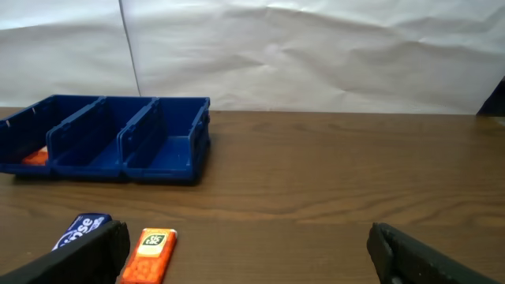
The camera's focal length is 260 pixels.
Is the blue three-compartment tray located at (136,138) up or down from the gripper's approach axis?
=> It's down.
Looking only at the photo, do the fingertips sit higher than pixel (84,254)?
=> Yes.
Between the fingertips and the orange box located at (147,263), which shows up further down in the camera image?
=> The orange box located at (147,263) is further down in the camera image.
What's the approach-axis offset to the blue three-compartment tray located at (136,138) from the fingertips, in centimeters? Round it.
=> Roughly 26 cm.
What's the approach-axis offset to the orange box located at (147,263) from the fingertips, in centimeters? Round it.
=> Roughly 9 cm.
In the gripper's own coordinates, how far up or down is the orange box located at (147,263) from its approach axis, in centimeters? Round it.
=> Go 15 cm down.
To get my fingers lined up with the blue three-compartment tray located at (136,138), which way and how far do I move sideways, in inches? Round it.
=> About 7 in to the left, I think.
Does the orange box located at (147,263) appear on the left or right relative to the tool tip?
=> left
